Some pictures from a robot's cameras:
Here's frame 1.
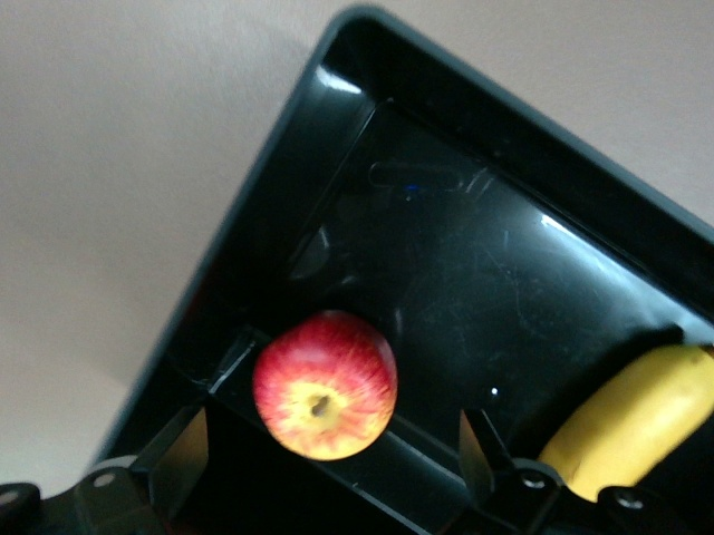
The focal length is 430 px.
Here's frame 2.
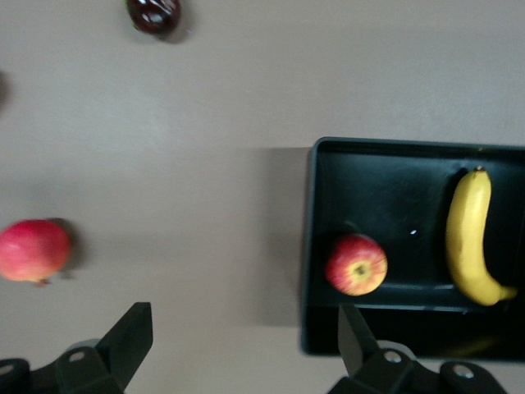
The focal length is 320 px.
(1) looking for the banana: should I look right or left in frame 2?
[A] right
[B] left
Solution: A
